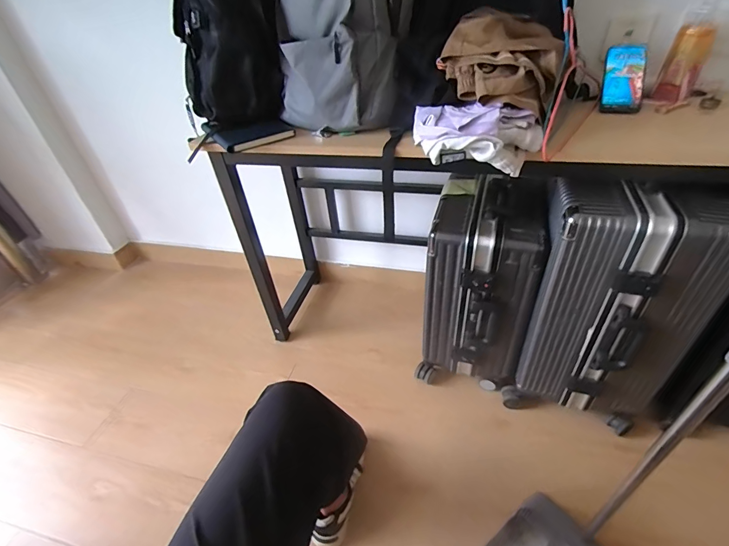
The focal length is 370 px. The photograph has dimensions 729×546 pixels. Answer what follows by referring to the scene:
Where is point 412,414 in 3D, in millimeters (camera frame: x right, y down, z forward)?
(140, 410, 1074)

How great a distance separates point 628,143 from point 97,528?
1444 millimetres

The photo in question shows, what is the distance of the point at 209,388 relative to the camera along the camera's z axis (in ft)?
3.778

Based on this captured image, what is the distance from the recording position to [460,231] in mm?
803

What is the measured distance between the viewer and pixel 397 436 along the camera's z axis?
104.0 cm

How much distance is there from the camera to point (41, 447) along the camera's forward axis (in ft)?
3.737

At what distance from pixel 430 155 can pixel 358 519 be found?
85.3cm

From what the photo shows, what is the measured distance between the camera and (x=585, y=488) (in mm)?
877

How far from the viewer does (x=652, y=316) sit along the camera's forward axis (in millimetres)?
724

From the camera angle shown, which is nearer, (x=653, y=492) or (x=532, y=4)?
(x=532, y=4)

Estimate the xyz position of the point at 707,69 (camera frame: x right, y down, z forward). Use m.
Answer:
(0.805, -0.477, 0.855)

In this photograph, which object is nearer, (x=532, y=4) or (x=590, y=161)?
(x=590, y=161)

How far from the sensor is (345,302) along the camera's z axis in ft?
4.884

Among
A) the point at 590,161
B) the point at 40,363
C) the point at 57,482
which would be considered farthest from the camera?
the point at 40,363

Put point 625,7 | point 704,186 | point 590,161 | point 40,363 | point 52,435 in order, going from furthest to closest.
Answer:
point 40,363, point 52,435, point 625,7, point 704,186, point 590,161

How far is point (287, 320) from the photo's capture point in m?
1.287

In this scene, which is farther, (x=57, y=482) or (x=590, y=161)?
(x=57, y=482)

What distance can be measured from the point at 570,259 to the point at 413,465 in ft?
2.143

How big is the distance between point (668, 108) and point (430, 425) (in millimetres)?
938

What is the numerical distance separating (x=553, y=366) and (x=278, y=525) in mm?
723

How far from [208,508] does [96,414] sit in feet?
3.054

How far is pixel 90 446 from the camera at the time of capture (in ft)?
3.523

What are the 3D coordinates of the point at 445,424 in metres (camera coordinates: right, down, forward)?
(0.228, 0.427, 1.044)
